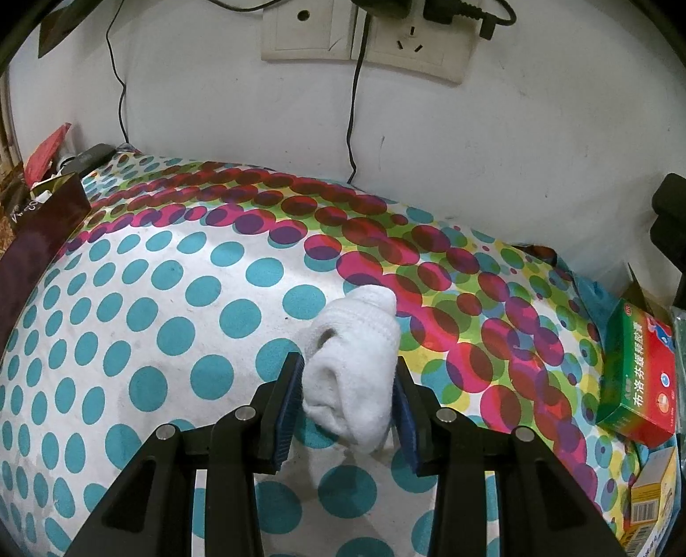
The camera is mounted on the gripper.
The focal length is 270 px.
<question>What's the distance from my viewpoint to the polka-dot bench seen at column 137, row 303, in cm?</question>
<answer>14.0 centimeters</answer>
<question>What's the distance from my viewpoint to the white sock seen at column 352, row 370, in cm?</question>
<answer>8.3 centimeters</answer>
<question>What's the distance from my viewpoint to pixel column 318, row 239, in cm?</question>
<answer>19.0 centimeters</answer>
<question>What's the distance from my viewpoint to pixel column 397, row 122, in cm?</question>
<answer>19.0 centimeters</answer>
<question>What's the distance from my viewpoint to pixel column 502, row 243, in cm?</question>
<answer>21.2 centimeters</answer>
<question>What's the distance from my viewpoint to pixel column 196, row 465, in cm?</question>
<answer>5.8 centimeters</answer>
